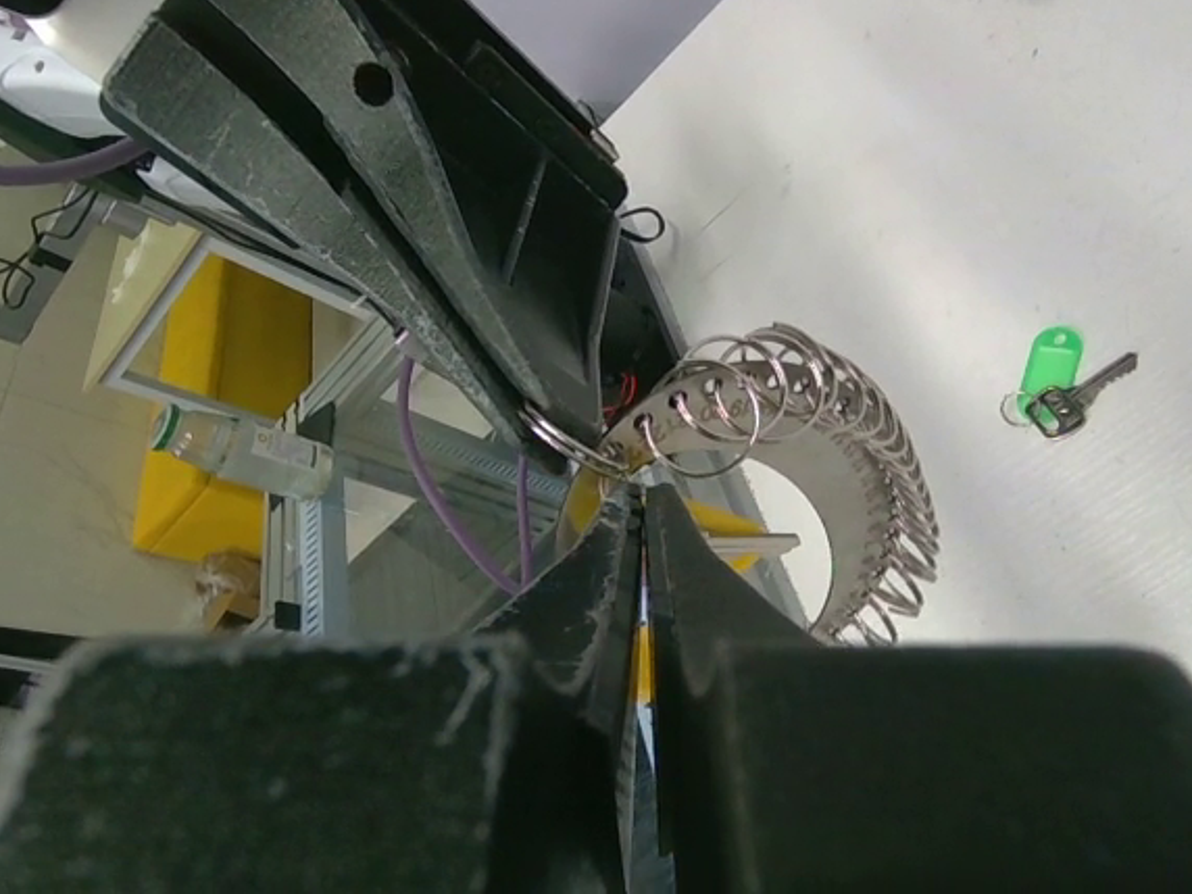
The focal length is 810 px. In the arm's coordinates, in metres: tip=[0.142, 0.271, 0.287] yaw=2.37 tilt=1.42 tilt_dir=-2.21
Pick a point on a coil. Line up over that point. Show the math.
Coil: pixel (778, 399)
Where the gripper would land: (1085, 678)
Offset right in the picture ≈ 0.015 m (as if seen from straight overhead; perspective puts the point's pixel left of the landing spot)
Offset up in the picture ≈ 0.025 m
Picture right, in the arm's axes = (cos(yaw), sin(yaw)) = (cos(2.37), sin(2.37)) = (-0.717, 0.697)
Picture up, in the arm's axes = (-sin(yaw), cos(yaw)) = (-0.697, -0.717)
Move = offset right · picture right + offset up · picture up = 0.015 · (-0.717, 0.697) + 0.025 · (-0.697, -0.717) = (-0.028, -0.007) m
New position = tip + move = (0.142, 0.271) + (-0.028, -0.007) = (0.114, 0.264) m
Length of the move = √((-0.028)² + (-0.007)²) = 0.029 m
Already lined up (within 0.02 m)? 0.029 ≥ 0.02, so no
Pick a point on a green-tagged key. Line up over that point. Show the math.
Green-tagged key: pixel (1055, 353)
Where the gripper would land: (1085, 678)
Offset right in the picture ≈ 0.021 m (as if seen from straight overhead; perspective puts the point's pixel left of the landing spot)
Offset up in the picture ≈ 0.146 m
Picture right, in the arm's axes = (cos(yaw), sin(yaw)) = (cos(2.37), sin(2.37)) = (-0.717, 0.697)
Picture up, in the arm's axes = (-sin(yaw), cos(yaw)) = (-0.697, -0.717)
Move = offset right · picture right + offset up · picture up = 0.021 · (-0.717, 0.697) + 0.146 · (-0.697, -0.717) = (-0.117, -0.090) m
New position = tip + move = (0.142, 0.271) + (-0.117, -0.090) = (0.025, 0.181) m
Length of the move = √((-0.117)² + (-0.090)²) = 0.148 m
Already lined up (within 0.02 m)? 0.148 ≥ 0.02, so no
